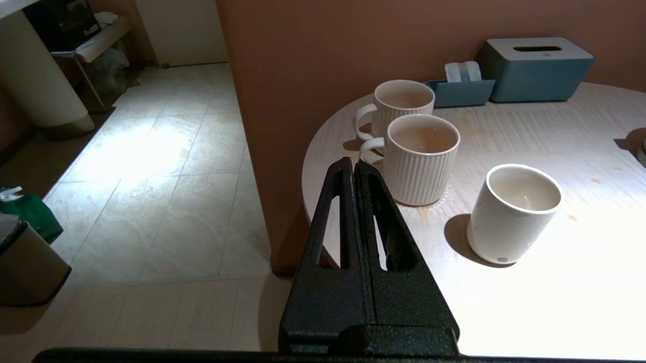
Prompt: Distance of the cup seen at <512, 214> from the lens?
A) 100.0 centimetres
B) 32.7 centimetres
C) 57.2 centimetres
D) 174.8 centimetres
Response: B)

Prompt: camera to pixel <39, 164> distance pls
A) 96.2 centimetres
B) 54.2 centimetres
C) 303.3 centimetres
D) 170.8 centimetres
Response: D)

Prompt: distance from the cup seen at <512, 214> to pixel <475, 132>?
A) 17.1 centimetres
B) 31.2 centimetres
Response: B)

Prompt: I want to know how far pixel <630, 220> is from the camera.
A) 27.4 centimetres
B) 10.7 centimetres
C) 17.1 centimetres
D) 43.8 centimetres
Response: D)

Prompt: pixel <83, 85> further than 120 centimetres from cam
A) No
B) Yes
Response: B)

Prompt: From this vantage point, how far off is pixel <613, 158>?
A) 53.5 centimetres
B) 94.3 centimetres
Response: A)

